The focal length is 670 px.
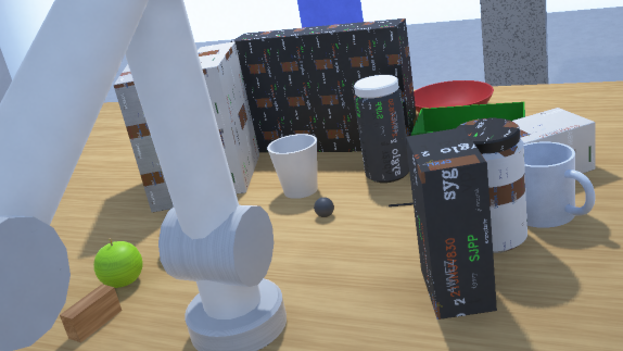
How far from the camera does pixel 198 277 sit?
2.190ft

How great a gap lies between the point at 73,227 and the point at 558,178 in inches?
28.15

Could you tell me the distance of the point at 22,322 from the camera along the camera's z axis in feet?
1.316

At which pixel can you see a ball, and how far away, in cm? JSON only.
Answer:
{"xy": [323, 207], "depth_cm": 91.5}

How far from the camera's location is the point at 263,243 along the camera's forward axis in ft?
2.239

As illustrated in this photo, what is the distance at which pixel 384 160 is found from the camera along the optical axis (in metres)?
0.978

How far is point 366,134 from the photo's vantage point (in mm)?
972

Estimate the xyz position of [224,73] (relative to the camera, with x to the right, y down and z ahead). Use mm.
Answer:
(-132, -153, 1005)

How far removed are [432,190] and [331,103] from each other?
1.654 feet

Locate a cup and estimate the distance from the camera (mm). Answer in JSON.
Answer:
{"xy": [295, 164], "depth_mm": 970}

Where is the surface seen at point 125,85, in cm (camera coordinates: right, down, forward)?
(-26.9, -13.0, 96.1)

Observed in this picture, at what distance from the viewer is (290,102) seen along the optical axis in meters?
1.133

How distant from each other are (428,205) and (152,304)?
36.8 cm

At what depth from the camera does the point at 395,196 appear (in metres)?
0.955

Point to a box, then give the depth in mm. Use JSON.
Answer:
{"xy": [453, 222], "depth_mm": 640}

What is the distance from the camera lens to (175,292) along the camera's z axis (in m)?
0.817

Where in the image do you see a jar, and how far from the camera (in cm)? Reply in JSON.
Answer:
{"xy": [381, 128], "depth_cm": 95.8}
